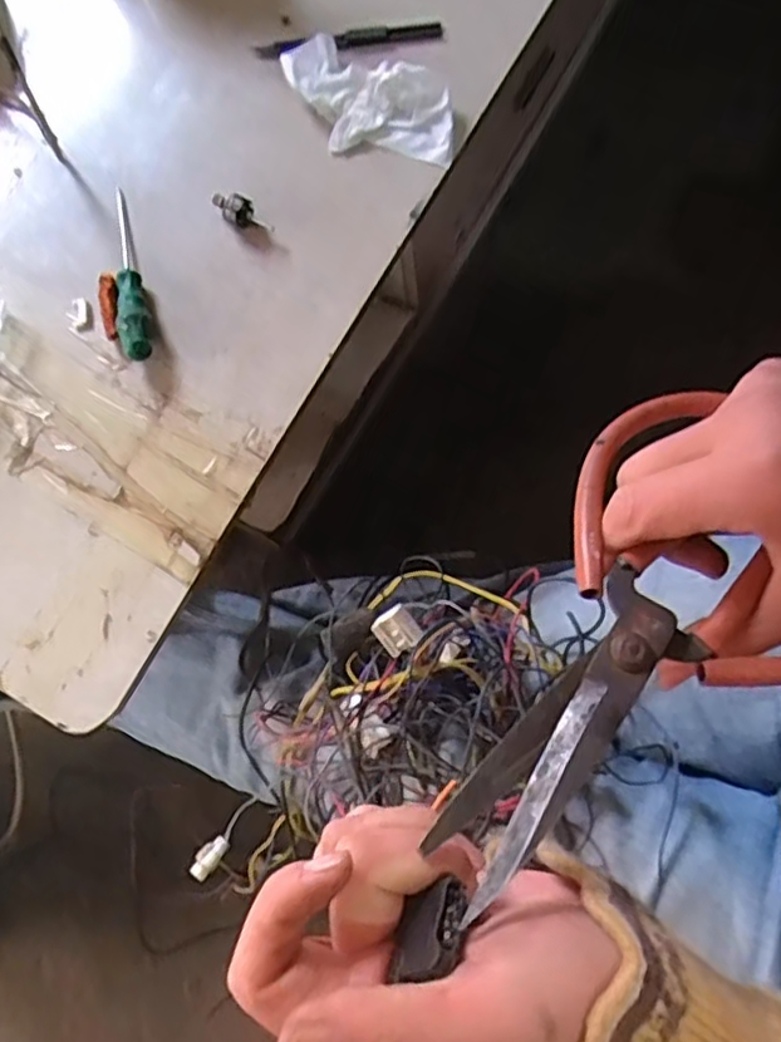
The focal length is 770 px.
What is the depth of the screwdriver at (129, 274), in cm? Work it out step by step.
Edges: (125, 196), (128, 359)
Real size across the line of sight ≈ 10.9 cm
Apparent size = √((128 - 125)² + (359 - 196)²) = 163 px
Distance from the camera = focal length · real size / apparent size = 770 · 10.9 / 163 = 51.5 cm
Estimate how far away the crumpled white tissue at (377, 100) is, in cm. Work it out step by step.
Edges: (283, 75), (449, 95)
Real size across the line of sight ≈ 11.7 cm
Apparent size = √((449 - 283)² + (95 - 75)²) = 167 px
Distance from the camera = focal length · real size / apparent size = 770 · 11.7 / 167 = 53.9 cm
